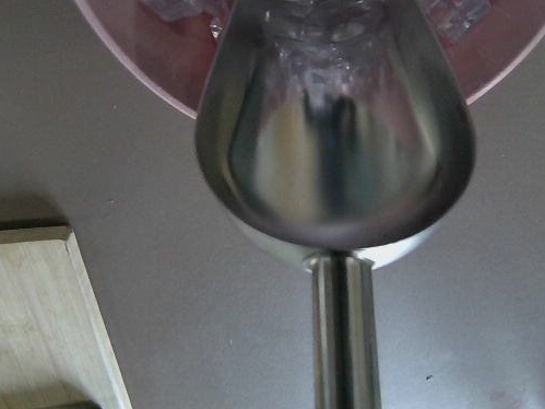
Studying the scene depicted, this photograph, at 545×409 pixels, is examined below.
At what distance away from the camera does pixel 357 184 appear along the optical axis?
0.129m

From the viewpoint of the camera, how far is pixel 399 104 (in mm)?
142

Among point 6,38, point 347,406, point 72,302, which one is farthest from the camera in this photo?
point 72,302

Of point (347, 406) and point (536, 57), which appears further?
point (536, 57)

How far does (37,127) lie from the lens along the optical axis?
30.5cm

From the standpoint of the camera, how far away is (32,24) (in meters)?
0.273

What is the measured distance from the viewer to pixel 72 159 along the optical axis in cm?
31.7

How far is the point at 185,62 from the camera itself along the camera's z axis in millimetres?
224

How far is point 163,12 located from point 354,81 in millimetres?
119

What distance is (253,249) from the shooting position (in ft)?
1.202

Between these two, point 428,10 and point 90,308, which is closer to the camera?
point 428,10

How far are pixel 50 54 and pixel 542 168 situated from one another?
0.324 meters

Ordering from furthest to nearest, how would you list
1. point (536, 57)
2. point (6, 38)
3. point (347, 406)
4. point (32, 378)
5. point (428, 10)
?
point (32, 378)
point (536, 57)
point (6, 38)
point (428, 10)
point (347, 406)

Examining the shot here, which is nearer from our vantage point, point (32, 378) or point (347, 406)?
point (347, 406)

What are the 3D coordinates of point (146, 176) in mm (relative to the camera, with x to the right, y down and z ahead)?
(-80, -18, 327)

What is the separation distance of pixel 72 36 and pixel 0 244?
0.141 m

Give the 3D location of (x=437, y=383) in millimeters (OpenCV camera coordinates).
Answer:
(157, 170, 473)

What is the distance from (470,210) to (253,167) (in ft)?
0.893

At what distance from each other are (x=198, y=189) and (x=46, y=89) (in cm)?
10.5

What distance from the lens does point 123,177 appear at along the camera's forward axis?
1.072 ft

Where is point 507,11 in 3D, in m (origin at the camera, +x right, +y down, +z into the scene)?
(0.102, -0.084, 0.213)

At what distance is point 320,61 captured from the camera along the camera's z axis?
0.154 m

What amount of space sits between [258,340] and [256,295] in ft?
0.165
